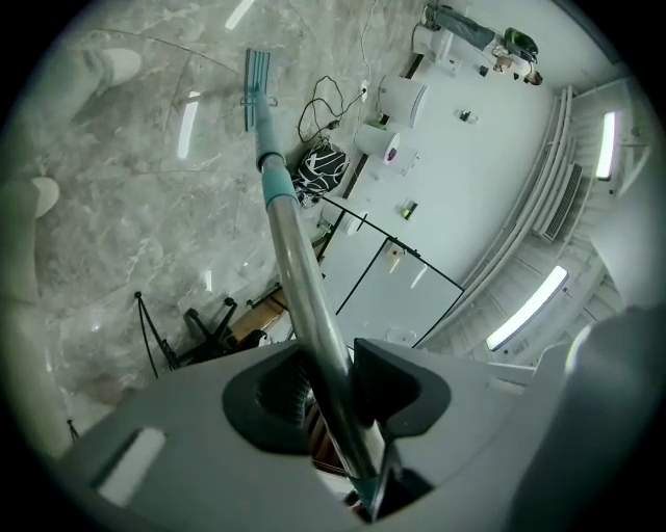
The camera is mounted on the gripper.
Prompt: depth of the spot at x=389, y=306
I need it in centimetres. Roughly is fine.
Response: Around 139 centimetres.

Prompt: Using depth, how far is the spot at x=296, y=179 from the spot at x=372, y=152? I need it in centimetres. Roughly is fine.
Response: Looks like 121 centimetres.

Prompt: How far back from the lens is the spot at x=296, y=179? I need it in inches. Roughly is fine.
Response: The camera is 37 inches from the spot at x=296, y=179.

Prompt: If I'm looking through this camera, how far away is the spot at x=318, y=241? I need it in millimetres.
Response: Approximately 2563 millimetres.

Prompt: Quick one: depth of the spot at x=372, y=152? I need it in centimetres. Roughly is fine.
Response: Depth: 158 centimetres.

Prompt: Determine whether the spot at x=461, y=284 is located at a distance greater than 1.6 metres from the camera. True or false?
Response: True

